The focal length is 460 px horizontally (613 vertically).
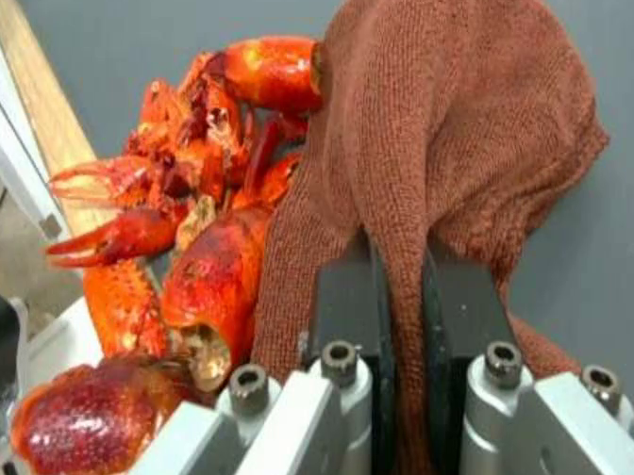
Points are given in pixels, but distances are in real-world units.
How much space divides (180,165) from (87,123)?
0.096 meters

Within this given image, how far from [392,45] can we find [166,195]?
0.088 m

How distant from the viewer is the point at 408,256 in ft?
0.366

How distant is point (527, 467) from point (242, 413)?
0.050 meters

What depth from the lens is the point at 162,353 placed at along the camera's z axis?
139mm

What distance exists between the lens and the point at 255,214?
15.1 centimetres

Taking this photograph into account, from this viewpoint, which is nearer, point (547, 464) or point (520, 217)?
point (547, 464)

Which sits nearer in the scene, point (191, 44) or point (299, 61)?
point (299, 61)

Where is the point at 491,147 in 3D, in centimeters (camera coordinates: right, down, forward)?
(5.4, -2.1, 13.8)

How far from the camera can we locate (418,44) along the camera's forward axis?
128 mm

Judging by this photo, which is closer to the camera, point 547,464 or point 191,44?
point 547,464

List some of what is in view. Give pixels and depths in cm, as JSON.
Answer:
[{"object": "towel", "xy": [458, 104], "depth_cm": 13.9}]

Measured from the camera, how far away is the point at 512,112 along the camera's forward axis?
143mm

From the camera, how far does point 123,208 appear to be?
0.567 ft

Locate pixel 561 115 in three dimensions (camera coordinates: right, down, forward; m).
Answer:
(0.082, -0.031, 0.148)

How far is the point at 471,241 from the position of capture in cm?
13.4

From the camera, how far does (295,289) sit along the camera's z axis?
0.425 feet

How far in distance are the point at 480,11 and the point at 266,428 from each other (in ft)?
0.383
